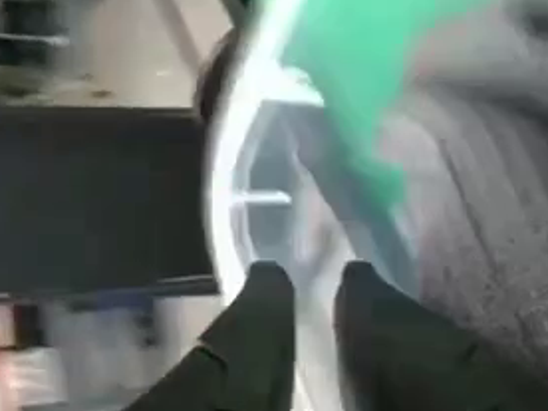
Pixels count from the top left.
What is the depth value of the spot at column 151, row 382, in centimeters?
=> 335.4
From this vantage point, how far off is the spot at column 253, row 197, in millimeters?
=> 186
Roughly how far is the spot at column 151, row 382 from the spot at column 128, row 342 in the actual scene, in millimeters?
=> 261
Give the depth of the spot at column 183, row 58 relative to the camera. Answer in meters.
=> 3.017
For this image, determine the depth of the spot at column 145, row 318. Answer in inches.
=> 141.4
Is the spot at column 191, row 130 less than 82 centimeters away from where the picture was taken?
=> no
